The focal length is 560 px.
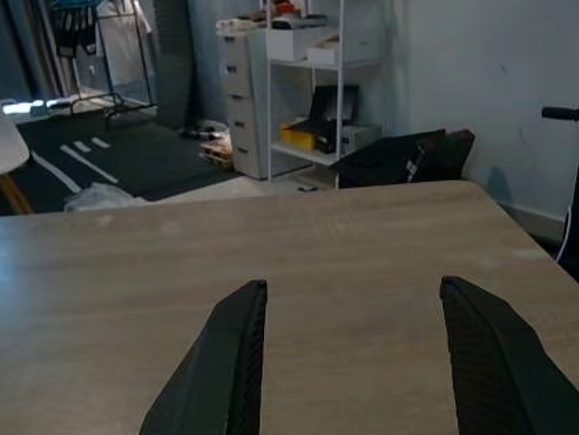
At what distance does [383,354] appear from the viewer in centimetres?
37.5

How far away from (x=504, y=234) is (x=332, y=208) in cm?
17.9

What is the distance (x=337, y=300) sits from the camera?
1.441 ft

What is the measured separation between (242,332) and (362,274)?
397mm

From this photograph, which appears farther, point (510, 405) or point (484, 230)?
point (484, 230)

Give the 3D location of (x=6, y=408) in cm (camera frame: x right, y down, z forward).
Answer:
(-17.9, 12.0, 34.9)

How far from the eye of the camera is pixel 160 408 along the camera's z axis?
0.075 meters

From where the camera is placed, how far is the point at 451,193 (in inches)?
24.59

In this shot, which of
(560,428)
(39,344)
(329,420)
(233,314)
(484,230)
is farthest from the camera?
(484,230)

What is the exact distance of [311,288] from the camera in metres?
0.459

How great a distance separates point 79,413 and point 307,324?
0.544ft

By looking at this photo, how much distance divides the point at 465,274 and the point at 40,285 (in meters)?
0.369

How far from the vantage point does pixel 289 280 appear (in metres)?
0.475

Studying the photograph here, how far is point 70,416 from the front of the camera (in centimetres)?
33.9

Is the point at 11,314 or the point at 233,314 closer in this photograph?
the point at 233,314

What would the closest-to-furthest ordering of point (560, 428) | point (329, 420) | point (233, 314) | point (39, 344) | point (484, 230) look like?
point (560, 428), point (233, 314), point (329, 420), point (39, 344), point (484, 230)

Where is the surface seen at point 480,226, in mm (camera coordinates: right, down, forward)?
(188, 9, 545)

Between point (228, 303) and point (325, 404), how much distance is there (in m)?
0.262

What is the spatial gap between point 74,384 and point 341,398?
17.6 centimetres

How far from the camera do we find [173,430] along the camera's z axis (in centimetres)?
6.9

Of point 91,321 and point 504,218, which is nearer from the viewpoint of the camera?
point 91,321

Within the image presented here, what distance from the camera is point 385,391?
342 millimetres

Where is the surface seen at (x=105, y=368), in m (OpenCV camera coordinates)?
(-0.126, 0.103, 0.380)
